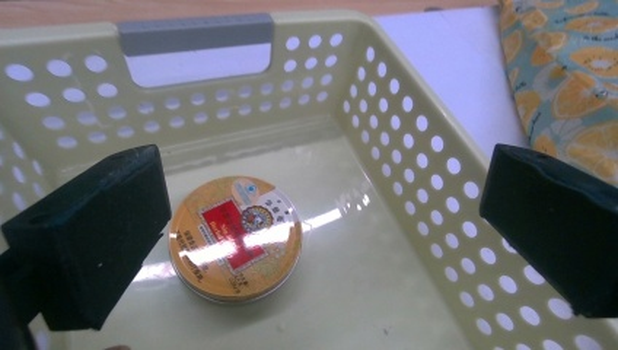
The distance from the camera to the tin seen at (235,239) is 16.8 centimeters.
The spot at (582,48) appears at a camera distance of 28.6 centimeters.
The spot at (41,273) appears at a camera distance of 5.2 centimeters.
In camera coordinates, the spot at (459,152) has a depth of 16.0 centimeters.
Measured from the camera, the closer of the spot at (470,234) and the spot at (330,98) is the spot at (470,234).
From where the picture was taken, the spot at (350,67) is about 22.1 centimeters away.
